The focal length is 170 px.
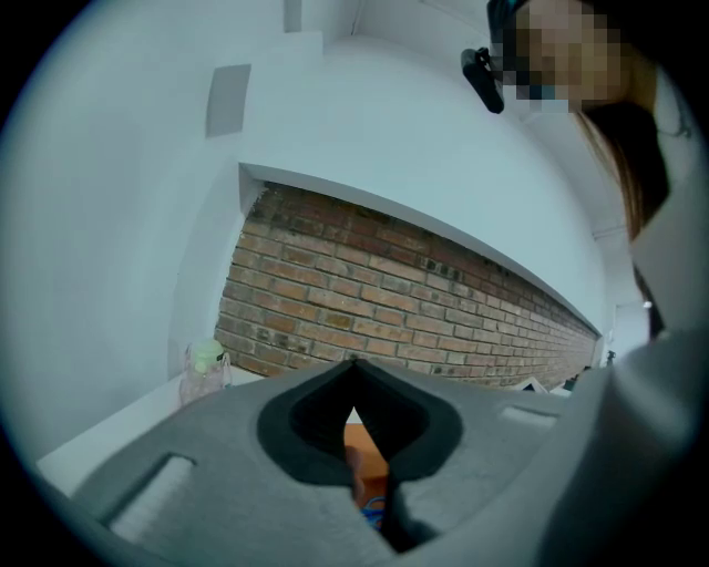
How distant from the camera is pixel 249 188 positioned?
0.493m

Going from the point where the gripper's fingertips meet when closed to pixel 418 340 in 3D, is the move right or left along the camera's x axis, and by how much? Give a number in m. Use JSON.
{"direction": "right", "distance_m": 0.242}

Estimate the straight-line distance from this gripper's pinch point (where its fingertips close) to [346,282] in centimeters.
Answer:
47.1

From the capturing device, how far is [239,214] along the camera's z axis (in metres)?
0.499

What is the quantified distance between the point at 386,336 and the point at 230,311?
0.560m

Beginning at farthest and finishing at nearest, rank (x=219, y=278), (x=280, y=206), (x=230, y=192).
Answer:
(x=280, y=206)
(x=219, y=278)
(x=230, y=192)

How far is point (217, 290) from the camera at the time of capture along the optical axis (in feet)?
1.577

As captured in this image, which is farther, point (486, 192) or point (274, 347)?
point (486, 192)

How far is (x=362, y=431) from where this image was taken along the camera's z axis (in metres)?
0.300

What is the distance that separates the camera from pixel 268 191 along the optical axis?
548 millimetres

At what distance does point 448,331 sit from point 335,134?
0.855 meters

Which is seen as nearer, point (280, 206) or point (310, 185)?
point (310, 185)

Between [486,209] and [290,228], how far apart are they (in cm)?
77.6

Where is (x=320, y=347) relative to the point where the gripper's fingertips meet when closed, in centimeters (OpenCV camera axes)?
(-12.3, 17.3, 43.7)

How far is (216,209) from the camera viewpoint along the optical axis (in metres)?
0.388

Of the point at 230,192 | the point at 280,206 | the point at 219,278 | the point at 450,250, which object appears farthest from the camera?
the point at 450,250

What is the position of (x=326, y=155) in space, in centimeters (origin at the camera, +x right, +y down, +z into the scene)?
(-8.5, -38.6, 43.7)

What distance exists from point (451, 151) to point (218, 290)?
3.456 feet

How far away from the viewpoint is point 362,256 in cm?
59.4

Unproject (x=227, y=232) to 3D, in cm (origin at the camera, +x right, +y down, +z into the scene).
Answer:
(-42.0, -16.5, 46.7)

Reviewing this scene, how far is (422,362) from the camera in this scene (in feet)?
1.986

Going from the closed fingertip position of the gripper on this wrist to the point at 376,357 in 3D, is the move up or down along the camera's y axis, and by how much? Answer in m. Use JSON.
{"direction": "down", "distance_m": 0.223}

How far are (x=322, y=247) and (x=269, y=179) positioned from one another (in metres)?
0.303

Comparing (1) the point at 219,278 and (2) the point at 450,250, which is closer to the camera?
(1) the point at 219,278

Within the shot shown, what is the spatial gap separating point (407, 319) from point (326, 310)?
11.88 inches

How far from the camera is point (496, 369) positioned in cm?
68.2

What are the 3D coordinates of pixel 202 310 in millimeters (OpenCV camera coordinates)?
(-478, 92, 416)
